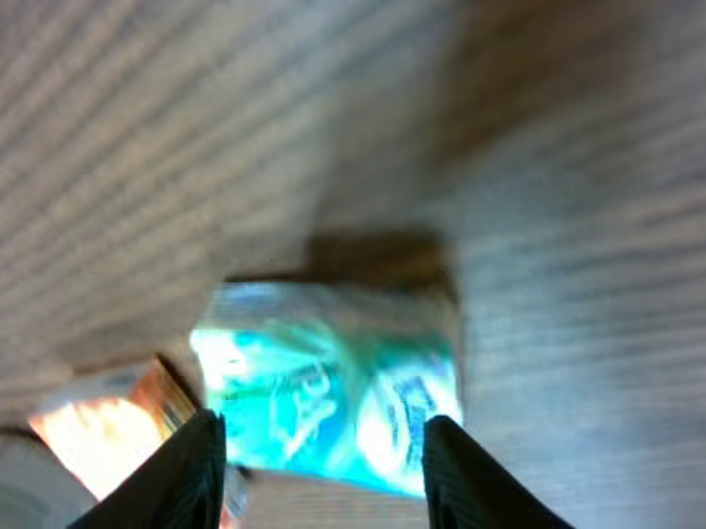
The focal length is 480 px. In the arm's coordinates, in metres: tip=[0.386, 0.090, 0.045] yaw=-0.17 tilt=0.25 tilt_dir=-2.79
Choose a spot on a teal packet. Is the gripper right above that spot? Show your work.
Teal packet: pixel (328, 357)
Spot straight below the gripper: (367, 317)
Offset right in the image: about -0.009 m
Offset up in the image: about -0.010 m
Image right, in the arm's axes = (cos(yaw), sin(yaw)) = (cos(-0.17), sin(-0.17)) = (0.986, -0.169)
Image up, in the arm's axes = (-sin(yaw), cos(yaw)) = (0.169, 0.986)
Move = offset right * image right + offset up * image up = -0.009 * (0.986, -0.169) + (-0.010) * (0.169, 0.986) = (-0.011, -0.008) m
Target = tip + move = (0.386, 0.090) + (-0.011, -0.008) = (0.375, 0.082) m
Distance to move = sqrt((-0.011)^2 + (-0.008)^2) = 0.014 m
Lined up (within 0.02 m)? 0.014 < 0.02, so yes
